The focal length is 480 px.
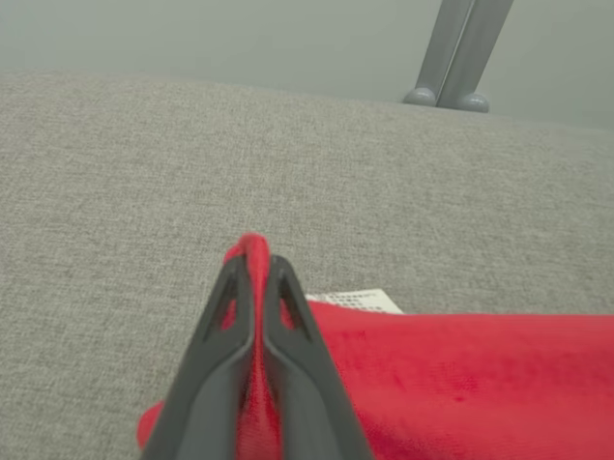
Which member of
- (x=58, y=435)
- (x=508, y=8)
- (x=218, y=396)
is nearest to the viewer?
(x=218, y=396)

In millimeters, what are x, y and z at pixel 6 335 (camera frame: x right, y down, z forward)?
(-94, 33, 136)

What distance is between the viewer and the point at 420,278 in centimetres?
17.6

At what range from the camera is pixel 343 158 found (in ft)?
0.767

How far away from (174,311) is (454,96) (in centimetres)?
55.1

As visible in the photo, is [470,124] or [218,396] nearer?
[218,396]

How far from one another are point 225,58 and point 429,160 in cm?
42.0

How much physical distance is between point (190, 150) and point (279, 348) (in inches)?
6.31

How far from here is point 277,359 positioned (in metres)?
0.079

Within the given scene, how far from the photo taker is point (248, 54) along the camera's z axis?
582 millimetres

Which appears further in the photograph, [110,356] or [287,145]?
[287,145]

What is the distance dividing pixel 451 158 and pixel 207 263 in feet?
0.466

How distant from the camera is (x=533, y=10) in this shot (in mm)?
546

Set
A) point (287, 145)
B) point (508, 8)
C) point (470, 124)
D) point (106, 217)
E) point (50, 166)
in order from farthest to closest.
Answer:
point (508, 8) > point (470, 124) > point (287, 145) > point (50, 166) > point (106, 217)

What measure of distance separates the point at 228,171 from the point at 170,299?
0.077 metres

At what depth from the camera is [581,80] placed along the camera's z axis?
0.599 metres

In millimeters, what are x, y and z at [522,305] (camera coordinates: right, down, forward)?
(74, 27, 174)

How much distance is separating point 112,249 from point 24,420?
2.64 inches

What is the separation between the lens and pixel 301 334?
0.084 m

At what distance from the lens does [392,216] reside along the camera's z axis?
0.659 ft

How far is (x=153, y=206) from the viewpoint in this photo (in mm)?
187

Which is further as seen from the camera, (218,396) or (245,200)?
(245,200)

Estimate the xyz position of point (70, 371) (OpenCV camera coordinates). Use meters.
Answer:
(-0.070, 0.042, 0.130)
